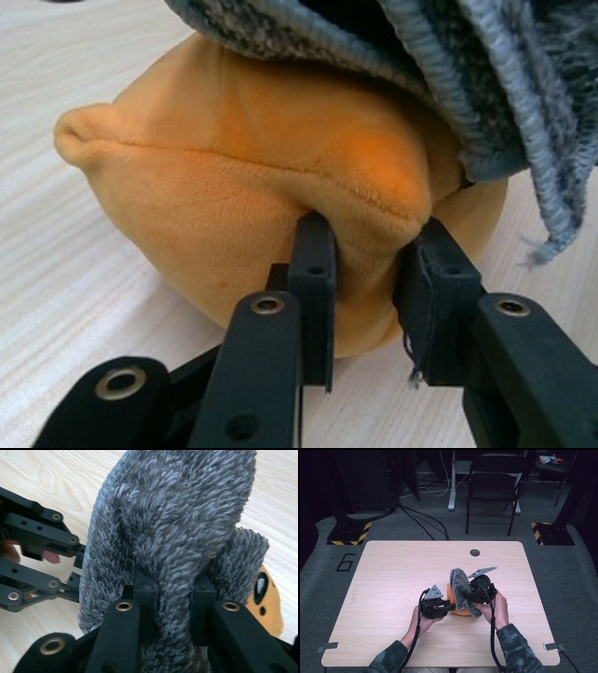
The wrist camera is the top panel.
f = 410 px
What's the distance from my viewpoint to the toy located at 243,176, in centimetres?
9.6
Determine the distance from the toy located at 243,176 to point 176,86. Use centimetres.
2.9
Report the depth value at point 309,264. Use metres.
0.078
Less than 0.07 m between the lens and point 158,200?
no
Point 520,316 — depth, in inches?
2.5
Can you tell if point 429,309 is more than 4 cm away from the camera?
yes
